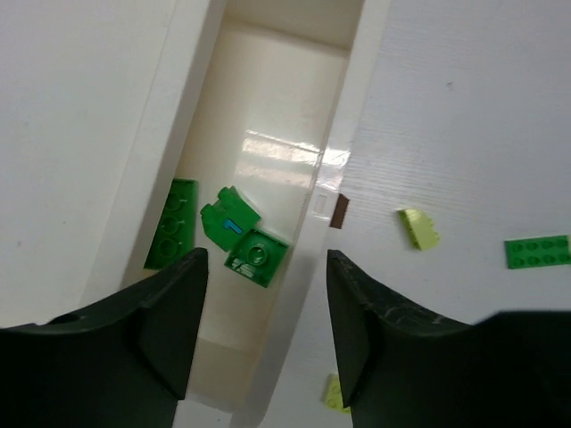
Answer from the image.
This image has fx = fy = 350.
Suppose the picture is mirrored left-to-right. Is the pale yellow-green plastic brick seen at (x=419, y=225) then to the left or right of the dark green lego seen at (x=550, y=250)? right
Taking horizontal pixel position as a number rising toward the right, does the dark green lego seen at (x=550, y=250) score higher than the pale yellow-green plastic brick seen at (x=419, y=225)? yes
